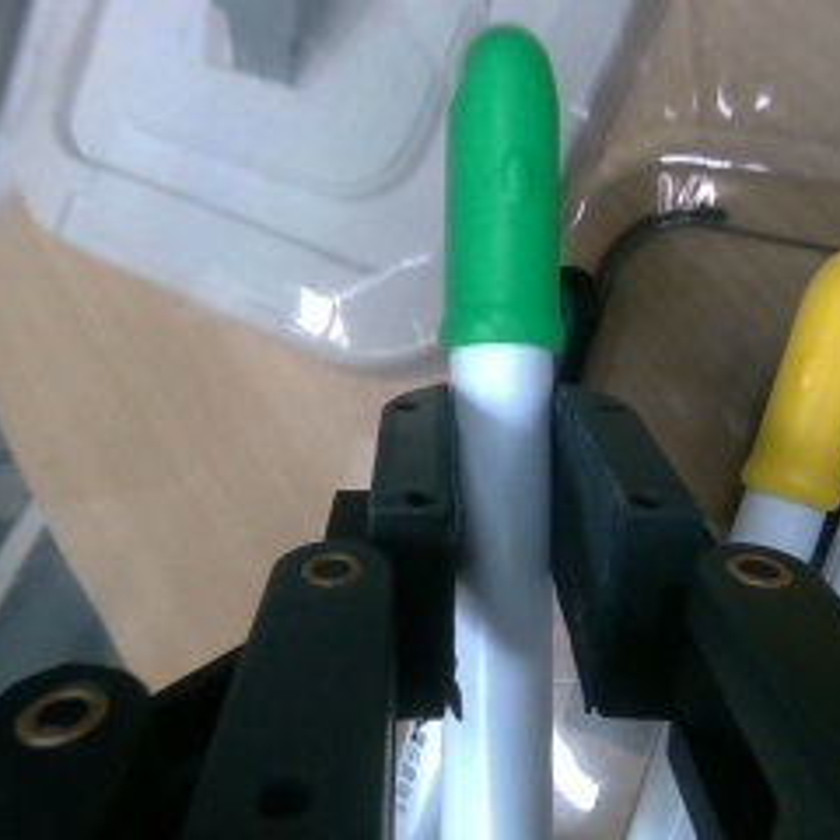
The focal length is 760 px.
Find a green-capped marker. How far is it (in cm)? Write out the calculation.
Pixel: (502, 194)
Edge pixels: (446, 189), (558, 189)
Apparent size = 558 - 446 = 112 px
Real size: about 1.6 cm
Depth = focal length * real size / apparent size = 760 * 1.6 / 112 = 10.9 cm
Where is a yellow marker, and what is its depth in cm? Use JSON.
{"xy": [820, 376], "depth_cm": 13.6}
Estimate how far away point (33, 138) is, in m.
0.225
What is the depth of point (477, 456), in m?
0.099
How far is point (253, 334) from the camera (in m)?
0.202
